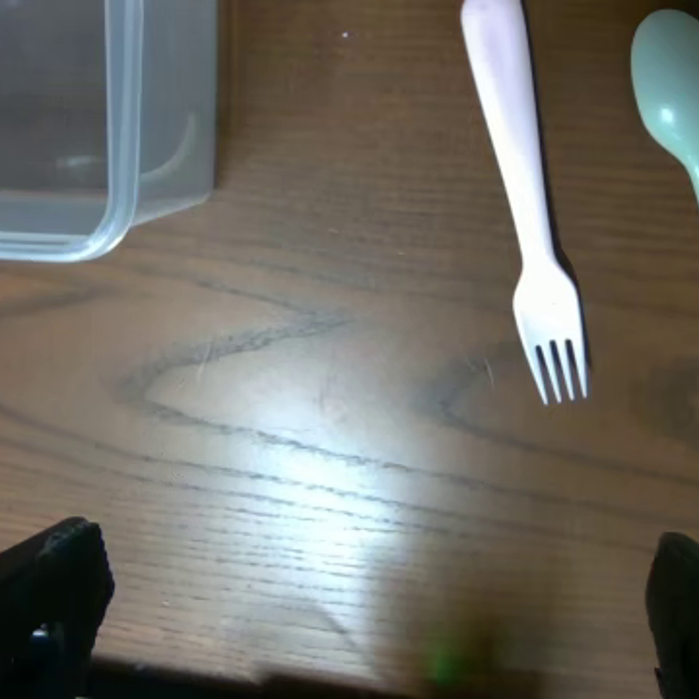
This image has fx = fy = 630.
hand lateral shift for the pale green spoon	right 110 mm
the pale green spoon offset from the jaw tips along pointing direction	171 mm
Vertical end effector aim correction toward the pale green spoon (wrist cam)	up
